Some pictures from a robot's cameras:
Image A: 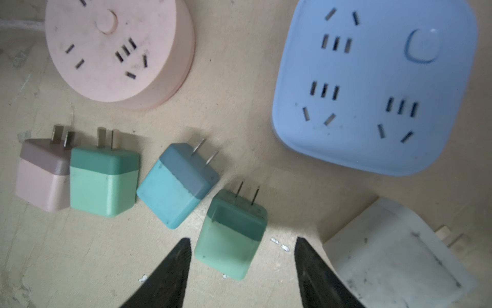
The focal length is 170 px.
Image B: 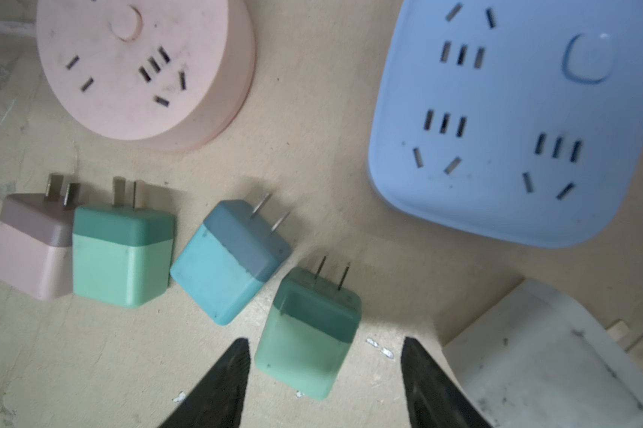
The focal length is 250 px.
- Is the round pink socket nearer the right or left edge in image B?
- left
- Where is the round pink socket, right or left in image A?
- left
